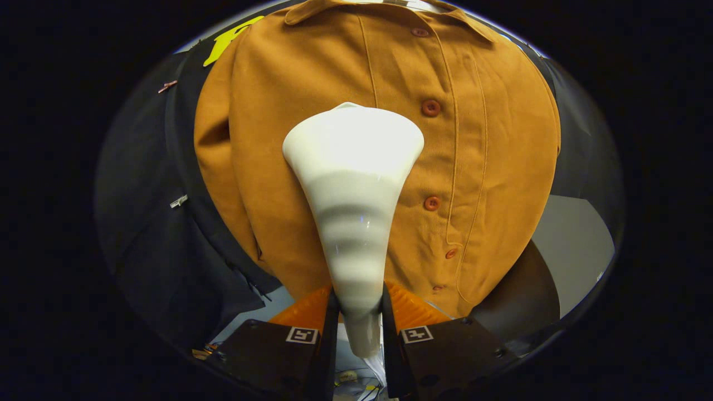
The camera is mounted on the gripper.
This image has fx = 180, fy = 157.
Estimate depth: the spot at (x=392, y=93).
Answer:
11.2 centimeters
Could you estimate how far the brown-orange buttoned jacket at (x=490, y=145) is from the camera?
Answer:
12.5 centimeters
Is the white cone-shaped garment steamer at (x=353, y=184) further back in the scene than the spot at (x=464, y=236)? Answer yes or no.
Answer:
no
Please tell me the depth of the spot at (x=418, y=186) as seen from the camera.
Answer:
15.6 centimeters
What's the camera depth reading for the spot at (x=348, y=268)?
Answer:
11.4 centimeters
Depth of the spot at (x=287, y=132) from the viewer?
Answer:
12.5 centimeters
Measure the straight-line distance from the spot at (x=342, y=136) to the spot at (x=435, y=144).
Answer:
7.6 centimeters
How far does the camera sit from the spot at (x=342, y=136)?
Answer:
11.6 centimeters
